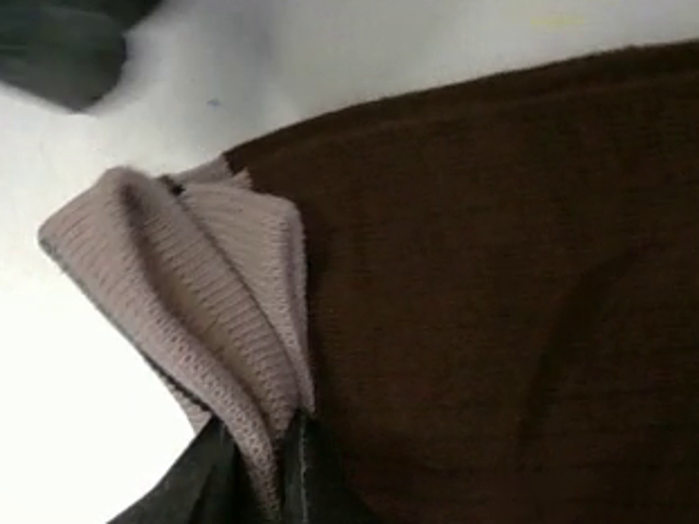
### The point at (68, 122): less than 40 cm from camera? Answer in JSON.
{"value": true}

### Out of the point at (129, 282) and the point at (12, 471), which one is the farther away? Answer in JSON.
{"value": "point at (12, 471)"}

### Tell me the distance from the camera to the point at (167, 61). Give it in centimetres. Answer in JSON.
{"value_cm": 14.3}

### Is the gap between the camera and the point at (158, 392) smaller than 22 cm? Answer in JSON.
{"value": true}

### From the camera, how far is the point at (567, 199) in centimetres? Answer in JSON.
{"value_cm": 12.5}

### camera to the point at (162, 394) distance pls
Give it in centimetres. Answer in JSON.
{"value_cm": 16.2}

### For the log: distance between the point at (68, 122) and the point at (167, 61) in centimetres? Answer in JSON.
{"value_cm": 2.3}

